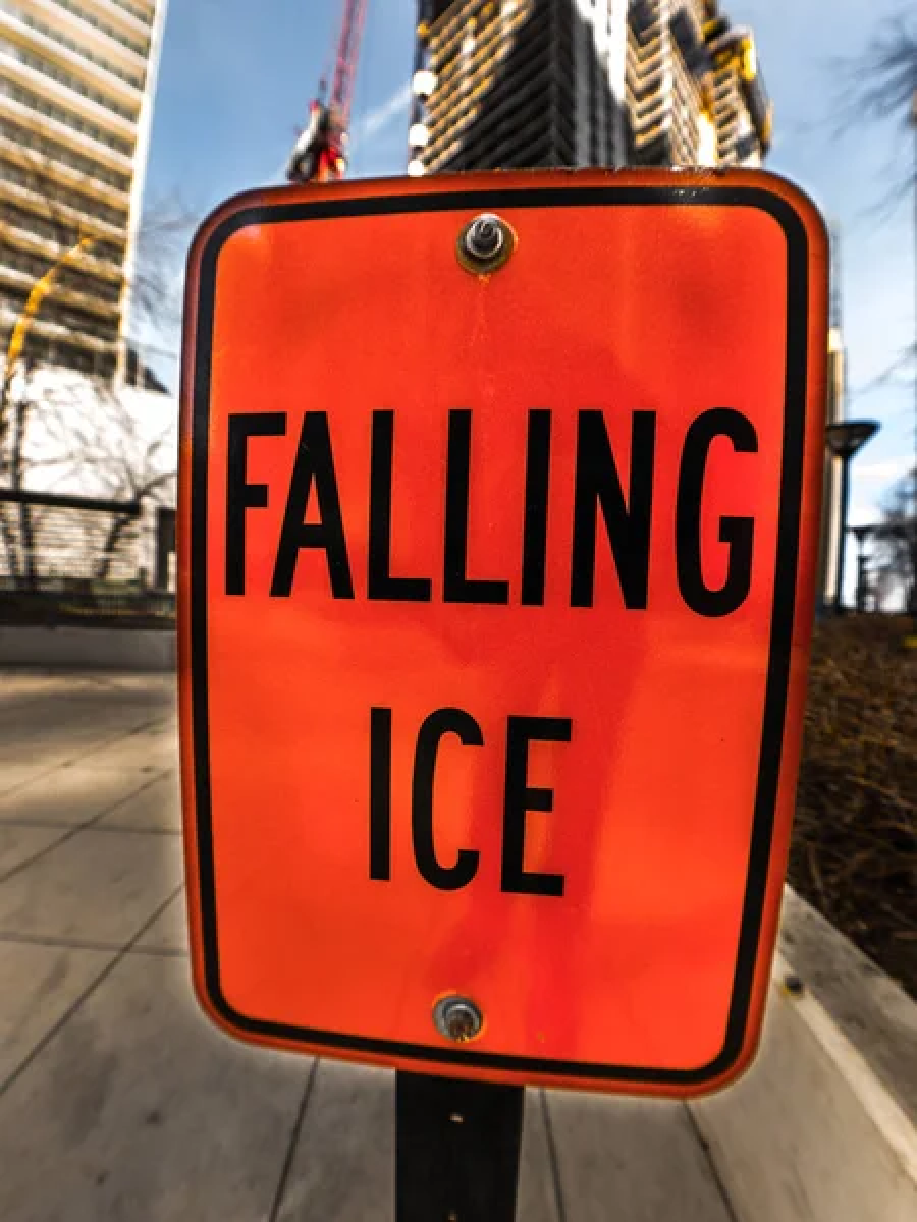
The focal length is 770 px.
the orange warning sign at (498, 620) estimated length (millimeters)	435
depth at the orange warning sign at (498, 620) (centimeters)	36.8
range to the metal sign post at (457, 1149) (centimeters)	42.9
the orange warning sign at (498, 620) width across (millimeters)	300
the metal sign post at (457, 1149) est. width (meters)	0.070
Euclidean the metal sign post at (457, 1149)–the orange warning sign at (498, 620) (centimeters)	30.5
